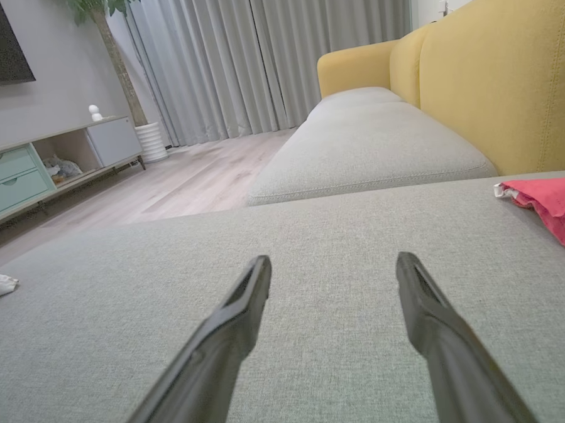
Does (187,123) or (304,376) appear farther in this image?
(187,123)

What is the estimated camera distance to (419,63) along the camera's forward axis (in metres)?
1.46

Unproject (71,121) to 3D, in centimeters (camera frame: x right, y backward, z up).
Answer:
(-175.7, -291.7, 74.9)

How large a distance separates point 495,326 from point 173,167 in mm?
3038

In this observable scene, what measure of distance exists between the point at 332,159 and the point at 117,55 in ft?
10.65

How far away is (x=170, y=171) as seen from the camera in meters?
2.90

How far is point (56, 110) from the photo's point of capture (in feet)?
9.19

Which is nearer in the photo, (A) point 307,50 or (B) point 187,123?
(A) point 307,50

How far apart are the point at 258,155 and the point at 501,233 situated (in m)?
2.52

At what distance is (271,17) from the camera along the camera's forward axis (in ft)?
11.24

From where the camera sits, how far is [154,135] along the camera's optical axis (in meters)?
3.42

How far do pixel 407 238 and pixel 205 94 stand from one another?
3965 mm

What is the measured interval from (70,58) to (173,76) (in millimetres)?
1082

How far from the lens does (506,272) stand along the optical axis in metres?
0.22

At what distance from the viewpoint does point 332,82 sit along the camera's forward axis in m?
2.76

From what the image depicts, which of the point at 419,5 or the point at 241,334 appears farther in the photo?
the point at 419,5

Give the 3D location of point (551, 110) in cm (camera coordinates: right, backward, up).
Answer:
(44.8, -46.8, 17.3)

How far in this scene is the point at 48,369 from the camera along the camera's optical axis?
263 millimetres

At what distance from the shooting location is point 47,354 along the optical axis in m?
0.28

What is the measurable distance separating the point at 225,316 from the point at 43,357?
0.943 feet

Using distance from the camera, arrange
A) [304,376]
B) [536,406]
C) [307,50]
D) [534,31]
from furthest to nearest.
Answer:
1. [307,50]
2. [534,31]
3. [304,376]
4. [536,406]

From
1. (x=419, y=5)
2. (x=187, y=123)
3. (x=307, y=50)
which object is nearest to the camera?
(x=419, y=5)

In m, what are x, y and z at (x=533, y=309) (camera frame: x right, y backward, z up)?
(0.171, -0.184, -0.066)
